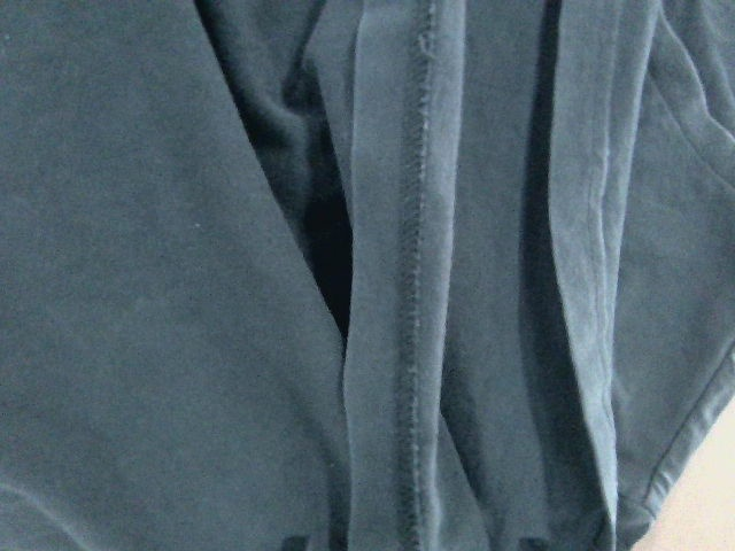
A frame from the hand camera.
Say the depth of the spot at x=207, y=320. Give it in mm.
162 mm
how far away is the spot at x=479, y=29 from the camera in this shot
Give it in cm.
19.2 cm
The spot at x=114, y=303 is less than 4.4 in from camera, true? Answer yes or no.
No
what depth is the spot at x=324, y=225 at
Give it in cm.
17.7 cm
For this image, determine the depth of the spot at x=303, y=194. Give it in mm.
176 mm
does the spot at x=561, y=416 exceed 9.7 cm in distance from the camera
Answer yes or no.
Yes
